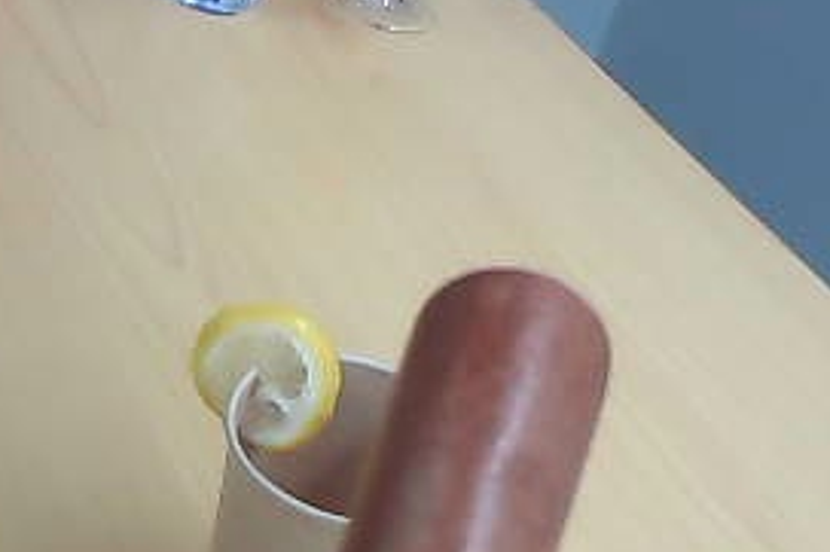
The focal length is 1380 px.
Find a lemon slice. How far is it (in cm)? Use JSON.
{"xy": [270, 343], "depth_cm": 39.6}
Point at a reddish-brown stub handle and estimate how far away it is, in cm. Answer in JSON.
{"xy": [498, 382], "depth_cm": 10.8}
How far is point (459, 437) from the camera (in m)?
0.105
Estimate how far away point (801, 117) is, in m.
2.298
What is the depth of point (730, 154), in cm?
245.8
